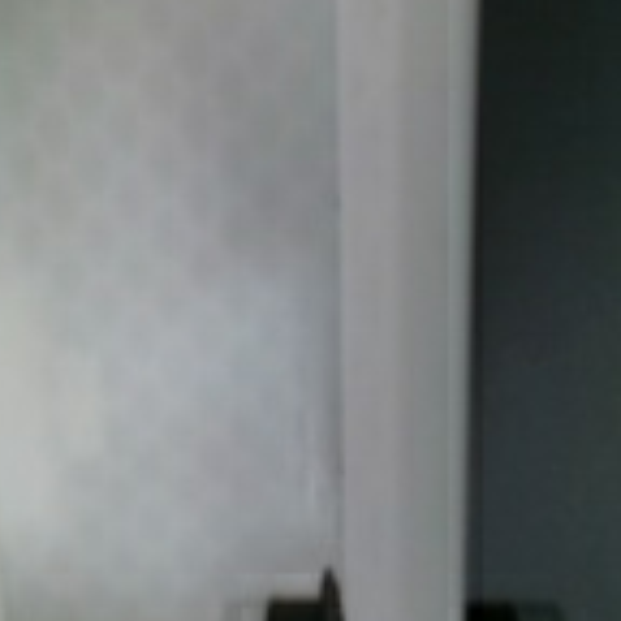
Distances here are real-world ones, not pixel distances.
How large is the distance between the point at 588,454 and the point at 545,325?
2.2 centimetres

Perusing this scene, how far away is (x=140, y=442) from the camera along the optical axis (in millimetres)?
143

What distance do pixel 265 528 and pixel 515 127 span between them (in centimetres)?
7.3

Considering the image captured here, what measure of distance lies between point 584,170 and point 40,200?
0.114 m

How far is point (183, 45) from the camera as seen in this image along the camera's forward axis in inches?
5.07

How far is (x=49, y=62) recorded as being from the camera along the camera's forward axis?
0.430 ft

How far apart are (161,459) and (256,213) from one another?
36mm

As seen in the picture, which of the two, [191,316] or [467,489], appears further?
[467,489]

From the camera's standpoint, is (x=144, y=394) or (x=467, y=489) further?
(x=467, y=489)

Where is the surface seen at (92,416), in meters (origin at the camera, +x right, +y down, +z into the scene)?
(-0.044, 0.012, 0.143)

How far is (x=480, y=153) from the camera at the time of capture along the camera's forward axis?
0.150 meters

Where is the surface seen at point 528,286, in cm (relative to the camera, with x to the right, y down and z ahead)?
(5.0, -0.3, 15.5)

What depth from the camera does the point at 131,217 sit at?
135 mm

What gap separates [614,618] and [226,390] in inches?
4.14

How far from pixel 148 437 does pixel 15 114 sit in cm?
4.3

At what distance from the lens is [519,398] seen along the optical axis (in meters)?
0.161

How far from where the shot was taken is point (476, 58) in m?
0.146

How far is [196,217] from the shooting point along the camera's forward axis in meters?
0.134

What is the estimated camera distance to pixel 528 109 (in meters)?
0.147

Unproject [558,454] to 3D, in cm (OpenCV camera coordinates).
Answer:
(6.0, 2.0, 16.3)

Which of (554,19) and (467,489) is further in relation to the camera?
(467,489)
